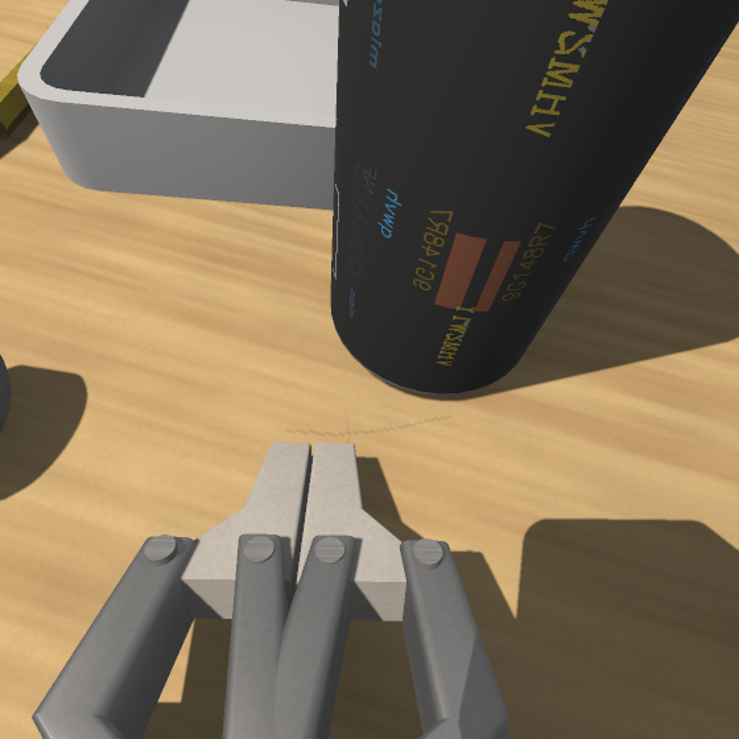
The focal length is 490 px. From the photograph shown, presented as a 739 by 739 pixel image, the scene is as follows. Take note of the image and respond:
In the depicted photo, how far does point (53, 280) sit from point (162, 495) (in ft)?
0.226

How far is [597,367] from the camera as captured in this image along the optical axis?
0.129 metres

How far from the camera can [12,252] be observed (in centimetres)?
13.2

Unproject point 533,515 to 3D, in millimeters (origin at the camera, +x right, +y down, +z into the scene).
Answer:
(36, 32, 107)

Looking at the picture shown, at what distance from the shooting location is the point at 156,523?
0.099 meters

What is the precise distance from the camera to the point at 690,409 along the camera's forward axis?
0.124 metres

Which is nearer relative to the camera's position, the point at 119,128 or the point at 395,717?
the point at 395,717

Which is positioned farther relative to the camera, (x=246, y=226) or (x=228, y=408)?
(x=246, y=226)

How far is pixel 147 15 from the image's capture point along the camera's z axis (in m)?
0.194

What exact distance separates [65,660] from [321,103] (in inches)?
6.92

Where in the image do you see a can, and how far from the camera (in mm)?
(491, 165), 64 mm

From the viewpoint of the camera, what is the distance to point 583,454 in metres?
0.115

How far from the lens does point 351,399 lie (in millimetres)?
118

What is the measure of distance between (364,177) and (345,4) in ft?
0.072

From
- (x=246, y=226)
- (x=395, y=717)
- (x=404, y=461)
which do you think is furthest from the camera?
(x=246, y=226)

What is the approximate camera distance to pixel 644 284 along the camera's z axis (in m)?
0.146

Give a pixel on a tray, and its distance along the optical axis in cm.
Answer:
(194, 67), 18.1 cm

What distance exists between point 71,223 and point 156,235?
0.024 meters

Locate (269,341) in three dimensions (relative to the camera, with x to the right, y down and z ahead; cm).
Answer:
(-2.5, -0.7, 12.4)
